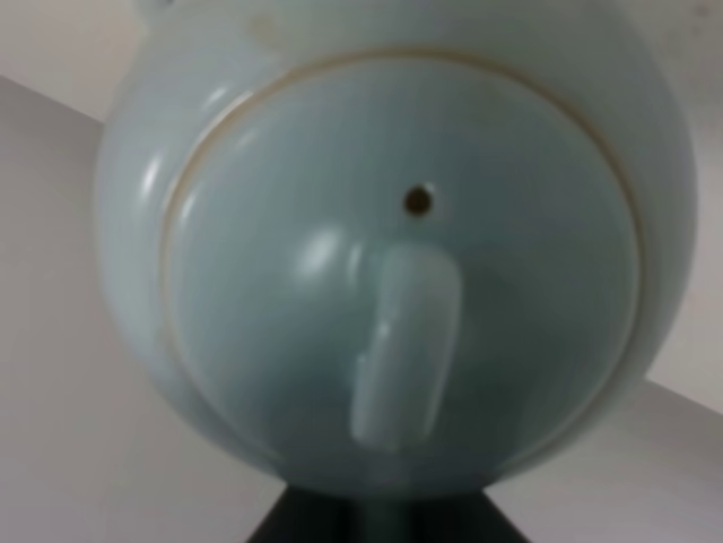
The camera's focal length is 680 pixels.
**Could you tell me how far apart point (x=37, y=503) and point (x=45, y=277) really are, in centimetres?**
Around 13.5 cm.

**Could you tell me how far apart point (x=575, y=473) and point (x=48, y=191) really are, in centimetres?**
Around 37.1 cm.

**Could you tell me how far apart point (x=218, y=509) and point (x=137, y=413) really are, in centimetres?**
Around 7.5 cm.

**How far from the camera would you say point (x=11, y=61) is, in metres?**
Around 0.408 m.

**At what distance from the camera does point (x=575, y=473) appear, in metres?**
Around 0.405 m.

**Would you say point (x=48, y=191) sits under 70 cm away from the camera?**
Yep.

